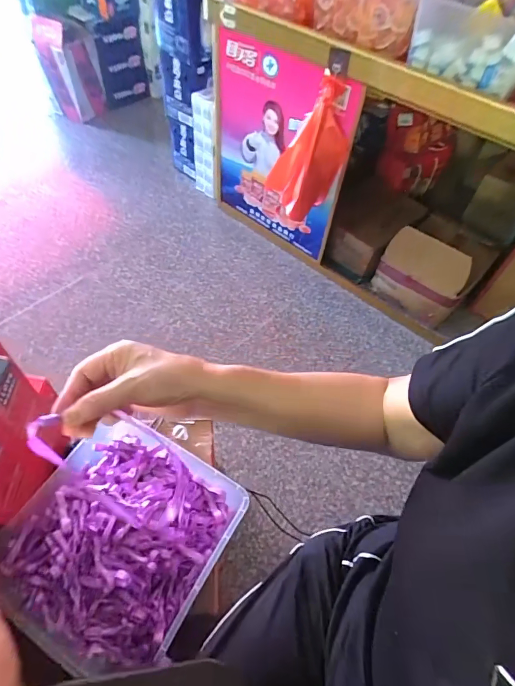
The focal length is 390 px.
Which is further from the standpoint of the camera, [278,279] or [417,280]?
[278,279]

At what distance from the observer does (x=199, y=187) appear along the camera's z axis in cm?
187.4

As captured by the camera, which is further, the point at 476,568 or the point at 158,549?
the point at 158,549

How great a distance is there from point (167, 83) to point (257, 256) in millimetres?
869

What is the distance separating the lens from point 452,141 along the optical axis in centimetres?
187.2

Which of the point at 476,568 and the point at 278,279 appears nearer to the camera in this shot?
the point at 476,568

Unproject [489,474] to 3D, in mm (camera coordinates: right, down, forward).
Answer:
(144, 82, 243)

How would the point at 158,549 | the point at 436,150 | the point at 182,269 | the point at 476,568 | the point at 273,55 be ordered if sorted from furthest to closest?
the point at 436,150 → the point at 182,269 → the point at 273,55 → the point at 158,549 → the point at 476,568

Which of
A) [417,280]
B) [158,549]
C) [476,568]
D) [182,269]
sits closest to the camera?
[476,568]

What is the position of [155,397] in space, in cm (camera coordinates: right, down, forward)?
(-8.7, 4.6, 33.2)

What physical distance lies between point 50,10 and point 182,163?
1.00 meters

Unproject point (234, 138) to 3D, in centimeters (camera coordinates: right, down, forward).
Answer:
(-9.4, -82.8, 158.2)

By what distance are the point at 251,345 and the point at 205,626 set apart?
2.652 feet

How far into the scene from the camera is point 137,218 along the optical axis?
1.74 meters

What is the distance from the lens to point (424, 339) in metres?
1.47

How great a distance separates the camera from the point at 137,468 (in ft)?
2.16

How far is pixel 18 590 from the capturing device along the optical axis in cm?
54.9

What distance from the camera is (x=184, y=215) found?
1.76 m

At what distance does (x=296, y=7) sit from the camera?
1117 millimetres

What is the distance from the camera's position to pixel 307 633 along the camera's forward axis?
17.12 inches

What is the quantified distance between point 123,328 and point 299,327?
0.61 meters

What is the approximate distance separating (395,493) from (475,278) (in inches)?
36.12

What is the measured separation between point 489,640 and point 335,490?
891mm
